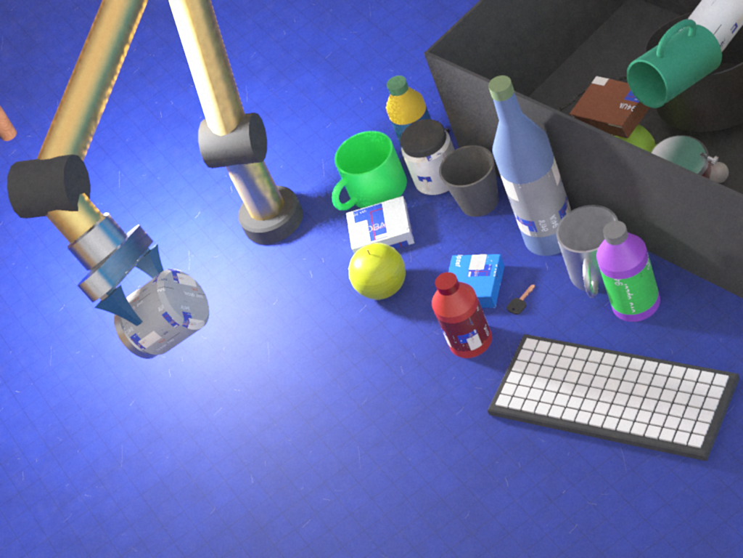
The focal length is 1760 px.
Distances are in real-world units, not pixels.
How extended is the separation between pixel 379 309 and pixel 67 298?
0.52 metres

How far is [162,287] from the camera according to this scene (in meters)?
2.19

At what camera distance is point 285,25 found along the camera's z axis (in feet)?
9.78

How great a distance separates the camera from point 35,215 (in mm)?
2192

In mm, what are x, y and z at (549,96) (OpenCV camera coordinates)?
(271, -277, 2673)

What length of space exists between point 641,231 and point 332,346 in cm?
46.0

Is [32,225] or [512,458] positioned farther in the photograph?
[32,225]

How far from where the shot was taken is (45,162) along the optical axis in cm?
217.4

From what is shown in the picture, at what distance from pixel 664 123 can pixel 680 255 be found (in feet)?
0.93

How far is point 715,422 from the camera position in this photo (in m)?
2.19

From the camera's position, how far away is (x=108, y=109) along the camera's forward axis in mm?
2976

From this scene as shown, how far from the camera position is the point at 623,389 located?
226.3 cm

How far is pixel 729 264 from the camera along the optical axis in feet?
7.48

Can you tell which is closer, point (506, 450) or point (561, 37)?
point (506, 450)

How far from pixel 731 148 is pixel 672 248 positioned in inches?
8.67

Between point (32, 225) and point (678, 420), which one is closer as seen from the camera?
point (678, 420)

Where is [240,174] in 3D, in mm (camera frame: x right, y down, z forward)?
(-191, -153, 2562)
